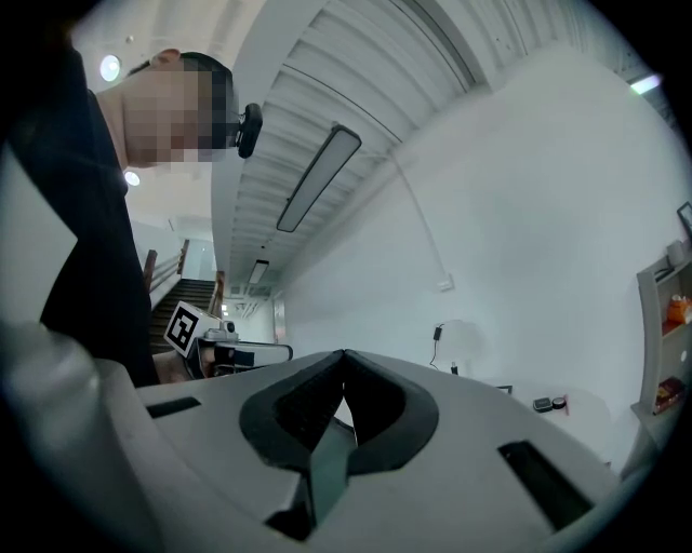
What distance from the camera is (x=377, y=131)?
1.098 meters

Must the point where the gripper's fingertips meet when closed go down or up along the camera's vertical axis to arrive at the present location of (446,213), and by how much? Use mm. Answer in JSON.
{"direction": "up", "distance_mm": 441}

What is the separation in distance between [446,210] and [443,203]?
0.051 m

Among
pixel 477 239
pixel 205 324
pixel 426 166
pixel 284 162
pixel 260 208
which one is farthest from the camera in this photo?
pixel 260 208

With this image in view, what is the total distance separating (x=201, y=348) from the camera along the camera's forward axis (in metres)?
0.190

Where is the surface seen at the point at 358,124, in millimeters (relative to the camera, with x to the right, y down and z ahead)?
(99, -1202, 1029)

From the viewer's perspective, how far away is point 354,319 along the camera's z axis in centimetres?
149.9

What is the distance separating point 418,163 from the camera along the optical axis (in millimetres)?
1062

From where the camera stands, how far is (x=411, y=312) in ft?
3.409

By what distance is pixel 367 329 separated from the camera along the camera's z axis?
1.347m

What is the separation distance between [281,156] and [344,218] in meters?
0.914

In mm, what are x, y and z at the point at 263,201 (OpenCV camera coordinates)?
(-976, -868, 1712)

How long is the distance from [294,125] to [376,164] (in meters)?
0.843

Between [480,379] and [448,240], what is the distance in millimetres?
812

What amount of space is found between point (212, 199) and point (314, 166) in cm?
139.5

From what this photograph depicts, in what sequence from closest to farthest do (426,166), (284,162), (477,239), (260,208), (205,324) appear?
(205,324), (477,239), (426,166), (284,162), (260,208)

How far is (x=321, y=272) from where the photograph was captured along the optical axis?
2090mm

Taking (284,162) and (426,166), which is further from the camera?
(284,162)

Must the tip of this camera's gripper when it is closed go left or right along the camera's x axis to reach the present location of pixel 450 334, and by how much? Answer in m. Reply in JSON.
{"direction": "right", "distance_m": 0.480}

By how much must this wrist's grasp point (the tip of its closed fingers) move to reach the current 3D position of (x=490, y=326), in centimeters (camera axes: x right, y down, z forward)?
(74.0, 21.1, 54.2)

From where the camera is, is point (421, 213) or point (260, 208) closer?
point (421, 213)

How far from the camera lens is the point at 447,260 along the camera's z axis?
2.894 ft

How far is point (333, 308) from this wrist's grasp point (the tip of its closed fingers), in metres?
1.718

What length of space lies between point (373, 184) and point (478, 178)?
952 millimetres

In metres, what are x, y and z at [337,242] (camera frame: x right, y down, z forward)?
(-0.094, -0.373, 1.851)

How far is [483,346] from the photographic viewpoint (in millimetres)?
656

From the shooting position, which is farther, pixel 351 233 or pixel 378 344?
pixel 351 233
